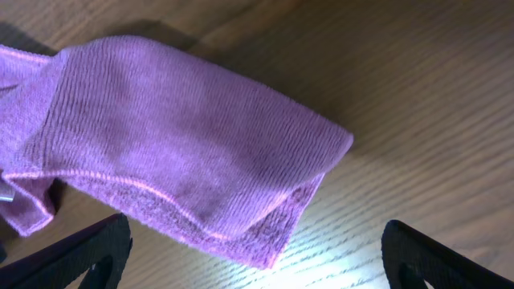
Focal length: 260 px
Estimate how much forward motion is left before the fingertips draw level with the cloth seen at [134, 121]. 76 mm.
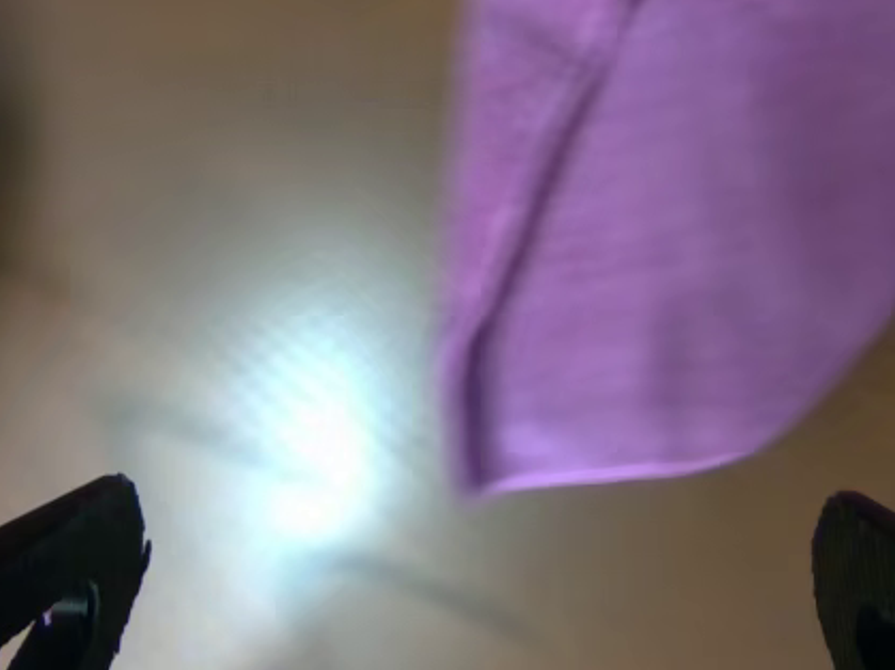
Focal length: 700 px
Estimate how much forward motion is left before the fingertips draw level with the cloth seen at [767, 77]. 151 mm.
